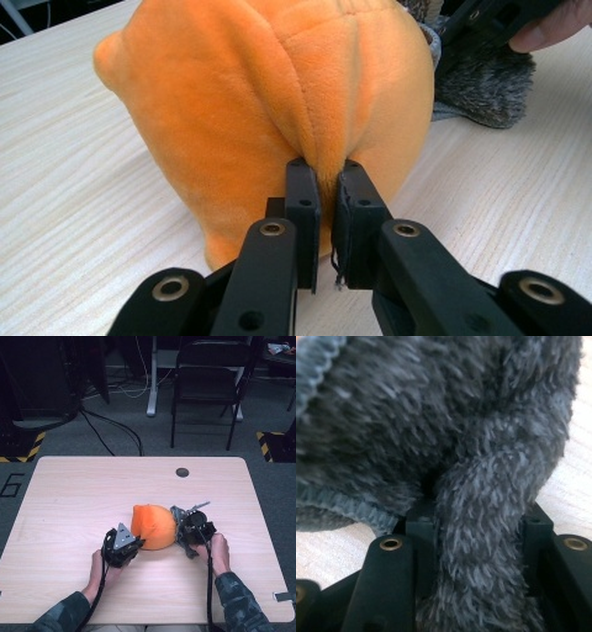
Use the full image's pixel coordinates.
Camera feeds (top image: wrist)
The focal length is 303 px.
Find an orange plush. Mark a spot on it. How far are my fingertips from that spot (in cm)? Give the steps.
Where the fingertips would meet: pixel (324, 185), depth: about 11.2 cm
Orange plush: pixel (279, 91), depth: about 8.9 cm
Forward = object depth - fingertip depth = 8.9 - 11.2 = -2.3 cm
Right of the fingertips: about -1.5 cm
Down from the fingertips: about -2.9 cm
Total distance = sqrt(forward^2 + right^2 + down^2) = sqrt((-2.3)^2 + (-1.5)^2 + (-2.9)^2) = 4.0 cm
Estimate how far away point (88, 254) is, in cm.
15.0
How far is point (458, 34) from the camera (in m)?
0.16
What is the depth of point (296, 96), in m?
0.09
